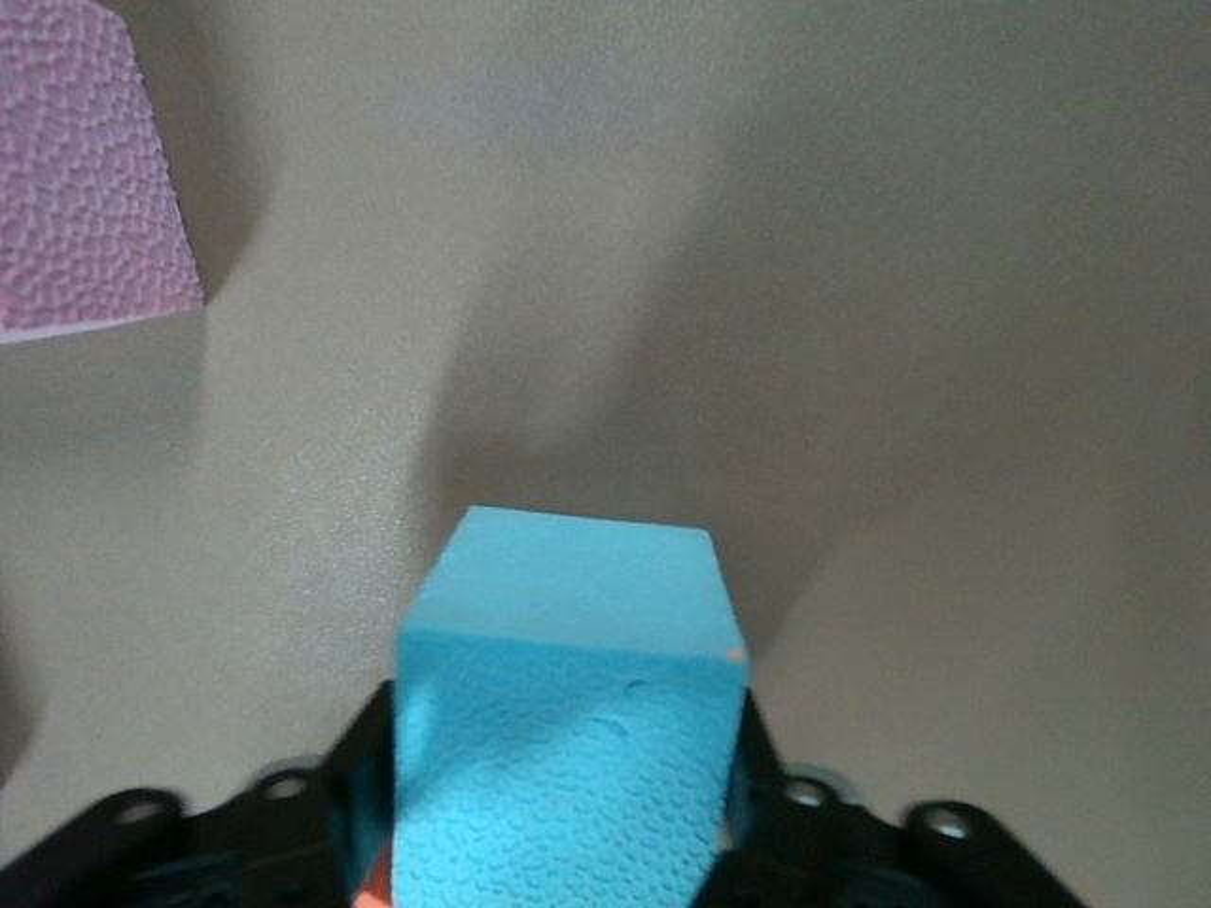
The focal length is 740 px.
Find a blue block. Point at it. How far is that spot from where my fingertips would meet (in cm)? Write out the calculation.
Where the fingertips would meet: at (565, 739), depth ≈ 16.4 cm
Blue block: at (574, 680), depth ≈ 12.3 cm
Forward = object depth − fingertip depth = 12.3 − 16.4 = -4.1 cm
Right of the fingertips ≈ 0.4 cm
Down from the fingertips ≈ -2.6 cm
Straight-line distance = √(forward² + right² + down²) = √((-4.1)² + 0.4² + (-2.6)²) = 4.9 cm
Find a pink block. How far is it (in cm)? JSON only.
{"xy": [95, 250], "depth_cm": 13.4}
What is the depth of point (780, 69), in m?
0.154
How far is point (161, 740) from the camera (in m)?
0.197
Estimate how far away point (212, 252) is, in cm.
16.4
